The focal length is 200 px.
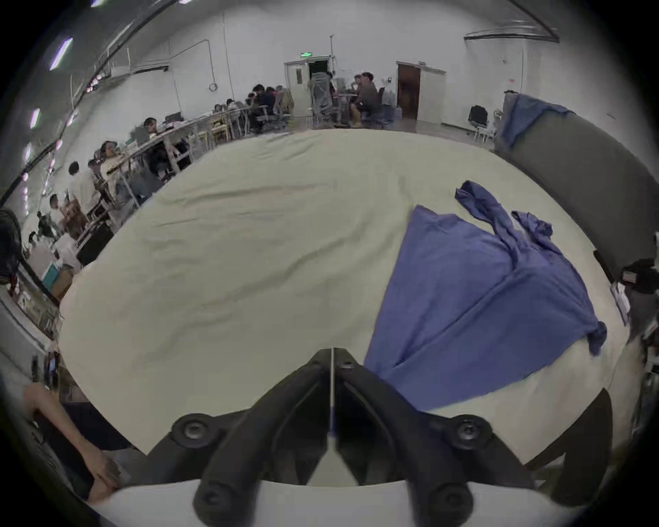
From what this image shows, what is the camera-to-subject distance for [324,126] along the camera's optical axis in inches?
128.38

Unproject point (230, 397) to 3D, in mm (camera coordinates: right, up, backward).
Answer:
(-113, -152, -170)

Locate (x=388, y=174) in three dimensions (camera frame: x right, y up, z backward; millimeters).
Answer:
(169, 258, -510)

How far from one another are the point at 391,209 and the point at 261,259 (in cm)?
27.5

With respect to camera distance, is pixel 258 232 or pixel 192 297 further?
pixel 258 232

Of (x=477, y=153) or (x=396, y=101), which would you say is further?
(x=396, y=101)

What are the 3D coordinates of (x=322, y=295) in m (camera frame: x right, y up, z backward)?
(-0.010, -0.041, -0.258)

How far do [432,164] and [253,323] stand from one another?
2.401ft

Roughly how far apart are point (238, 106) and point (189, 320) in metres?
5.453

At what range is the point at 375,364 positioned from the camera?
192 mm

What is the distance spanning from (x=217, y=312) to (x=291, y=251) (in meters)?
0.149

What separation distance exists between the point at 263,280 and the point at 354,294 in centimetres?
13.3

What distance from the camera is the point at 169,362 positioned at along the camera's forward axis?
188mm

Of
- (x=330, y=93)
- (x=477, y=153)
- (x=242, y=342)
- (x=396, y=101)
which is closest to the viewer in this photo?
(x=242, y=342)

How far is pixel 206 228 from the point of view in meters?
0.381

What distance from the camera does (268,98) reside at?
3.131 meters

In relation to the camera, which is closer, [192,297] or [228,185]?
[192,297]

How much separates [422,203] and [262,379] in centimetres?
45.0

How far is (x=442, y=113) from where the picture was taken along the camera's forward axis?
4701 mm

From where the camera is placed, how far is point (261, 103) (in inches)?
125.60

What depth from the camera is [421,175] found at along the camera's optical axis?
515 mm

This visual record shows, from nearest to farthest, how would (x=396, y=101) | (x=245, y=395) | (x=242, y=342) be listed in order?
(x=245, y=395)
(x=242, y=342)
(x=396, y=101)

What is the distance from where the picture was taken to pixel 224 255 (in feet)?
1.044
